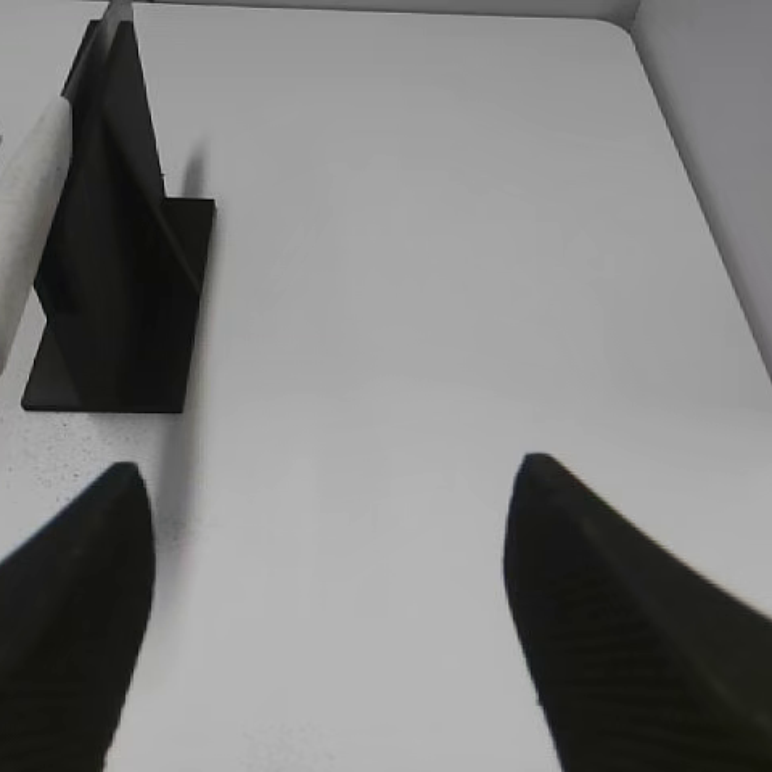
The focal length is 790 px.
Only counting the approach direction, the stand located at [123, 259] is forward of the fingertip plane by 27.0cm.
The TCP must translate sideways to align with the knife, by 10.1cm to the left.
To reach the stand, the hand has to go left.
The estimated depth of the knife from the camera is 25.2cm.
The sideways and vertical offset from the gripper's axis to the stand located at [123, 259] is 9.7cm to the left and 4.2cm down.
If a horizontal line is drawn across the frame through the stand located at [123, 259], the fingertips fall below it.
